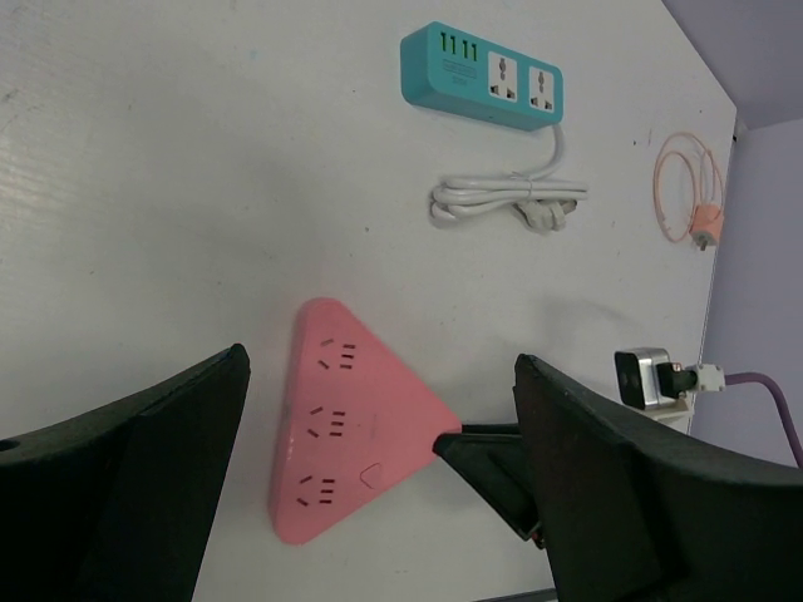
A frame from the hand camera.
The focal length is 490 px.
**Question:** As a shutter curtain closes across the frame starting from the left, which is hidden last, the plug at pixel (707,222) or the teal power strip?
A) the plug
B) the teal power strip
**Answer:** A)

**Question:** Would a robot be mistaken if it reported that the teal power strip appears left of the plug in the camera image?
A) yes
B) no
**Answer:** B)

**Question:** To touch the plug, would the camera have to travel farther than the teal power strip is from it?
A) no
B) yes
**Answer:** B)

